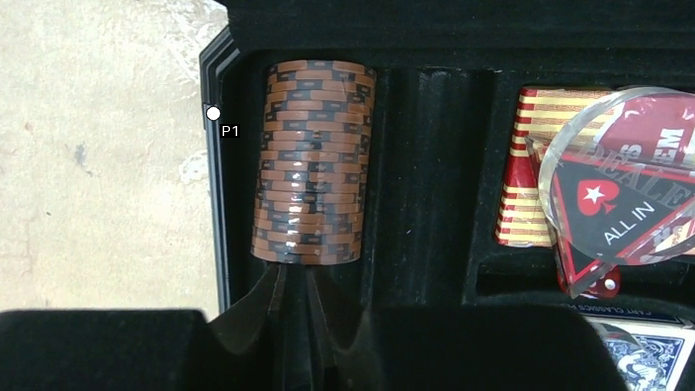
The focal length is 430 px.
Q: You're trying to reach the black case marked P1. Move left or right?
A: left
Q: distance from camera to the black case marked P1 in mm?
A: 146 mm
